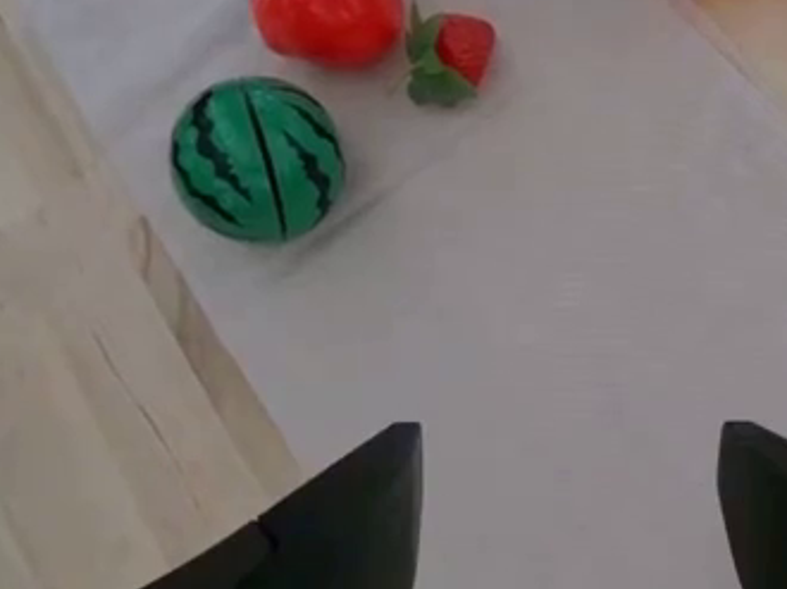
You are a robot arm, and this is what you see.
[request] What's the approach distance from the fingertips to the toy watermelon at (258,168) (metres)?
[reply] roughly 0.173 metres
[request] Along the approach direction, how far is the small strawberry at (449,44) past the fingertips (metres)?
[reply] roughly 0.219 metres
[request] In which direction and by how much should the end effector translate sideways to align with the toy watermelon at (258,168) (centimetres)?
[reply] left by 9.8 centimetres
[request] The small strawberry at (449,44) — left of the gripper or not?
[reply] yep
